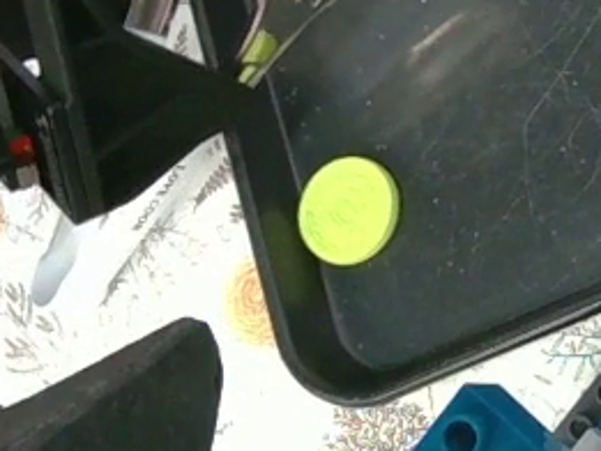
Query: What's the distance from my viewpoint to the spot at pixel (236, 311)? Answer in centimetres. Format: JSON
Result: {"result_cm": 44.1}
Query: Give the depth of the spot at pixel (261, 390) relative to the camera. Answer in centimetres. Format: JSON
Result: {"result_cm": 42.6}
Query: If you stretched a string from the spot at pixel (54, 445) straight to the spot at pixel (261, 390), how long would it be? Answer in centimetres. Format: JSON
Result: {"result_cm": 32.8}
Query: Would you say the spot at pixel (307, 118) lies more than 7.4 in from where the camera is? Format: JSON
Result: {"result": true}
